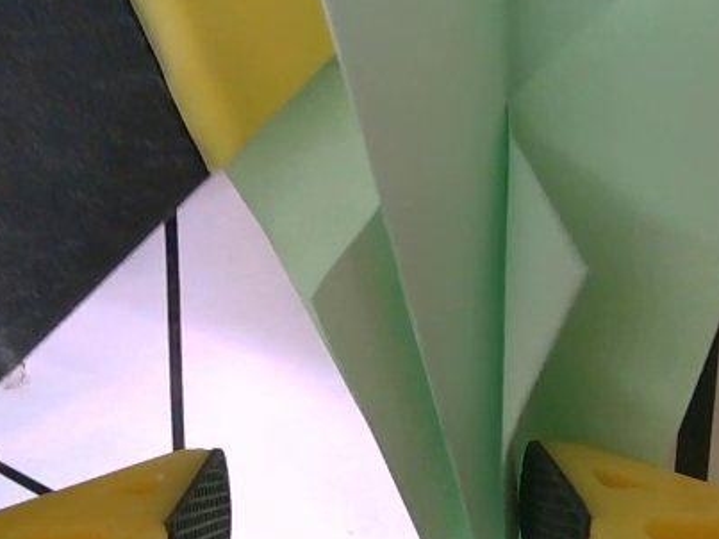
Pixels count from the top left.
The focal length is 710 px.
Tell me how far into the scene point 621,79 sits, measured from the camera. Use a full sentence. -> From the lens, point 621,79 is about 8.6 cm away.
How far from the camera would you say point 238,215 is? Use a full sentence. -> From where the picture was taken, point 238,215 is about 13.2 cm away.
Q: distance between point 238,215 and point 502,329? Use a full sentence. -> Measured point to point, point 238,215 and point 502,329 are 5.9 cm apart.
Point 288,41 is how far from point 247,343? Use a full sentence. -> The 3D distance between point 247,343 and point 288,41 comes to 6.7 cm.
